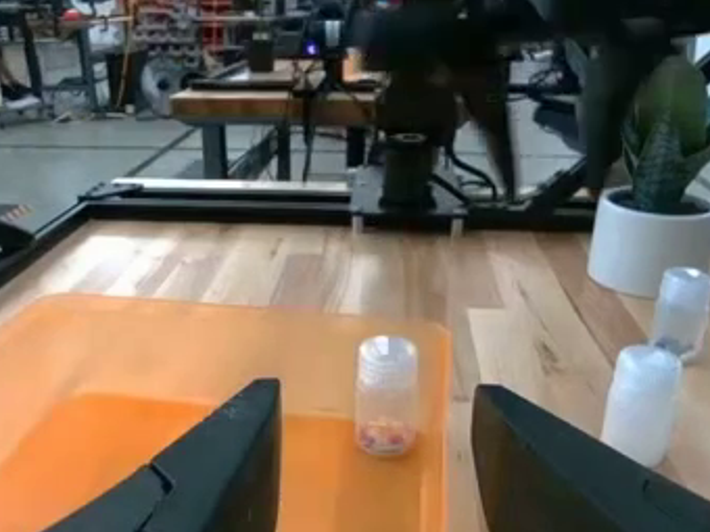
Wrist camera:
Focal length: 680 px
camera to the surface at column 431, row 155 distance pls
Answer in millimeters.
738
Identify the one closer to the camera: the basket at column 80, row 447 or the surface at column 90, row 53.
basket at column 80, row 447
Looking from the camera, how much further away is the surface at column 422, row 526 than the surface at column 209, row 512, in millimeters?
261
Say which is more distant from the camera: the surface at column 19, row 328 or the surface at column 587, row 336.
surface at column 587, row 336
